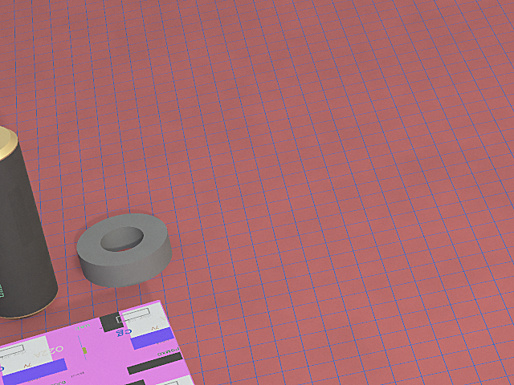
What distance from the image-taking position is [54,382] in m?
1.079

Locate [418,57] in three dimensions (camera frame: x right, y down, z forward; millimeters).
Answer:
(135, -113, 1476)

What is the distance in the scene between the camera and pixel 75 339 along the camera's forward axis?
1.113 metres

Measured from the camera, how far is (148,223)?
4.229ft

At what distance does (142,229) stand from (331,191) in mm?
147

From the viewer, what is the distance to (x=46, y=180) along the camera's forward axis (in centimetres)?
140.3

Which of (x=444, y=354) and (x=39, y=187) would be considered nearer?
(x=444, y=354)

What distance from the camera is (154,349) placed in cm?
109.1

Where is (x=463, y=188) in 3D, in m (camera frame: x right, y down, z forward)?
(0.152, -0.003, 1.296)

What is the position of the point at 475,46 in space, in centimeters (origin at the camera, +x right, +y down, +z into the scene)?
(18.3, -12.2, 147.6)

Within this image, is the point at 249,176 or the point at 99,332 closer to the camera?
the point at 99,332

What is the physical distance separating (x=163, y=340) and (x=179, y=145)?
1.128 ft

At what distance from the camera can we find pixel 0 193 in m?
1.187

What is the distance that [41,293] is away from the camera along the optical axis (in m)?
1.238

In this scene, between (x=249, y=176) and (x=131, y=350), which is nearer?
(x=131, y=350)

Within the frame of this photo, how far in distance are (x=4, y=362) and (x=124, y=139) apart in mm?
370

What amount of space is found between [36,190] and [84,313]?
0.603 ft

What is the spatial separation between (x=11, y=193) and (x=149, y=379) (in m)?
0.197

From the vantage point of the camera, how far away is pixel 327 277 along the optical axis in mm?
1229

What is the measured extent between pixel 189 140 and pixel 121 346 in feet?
1.147

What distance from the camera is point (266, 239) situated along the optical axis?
1.281 m
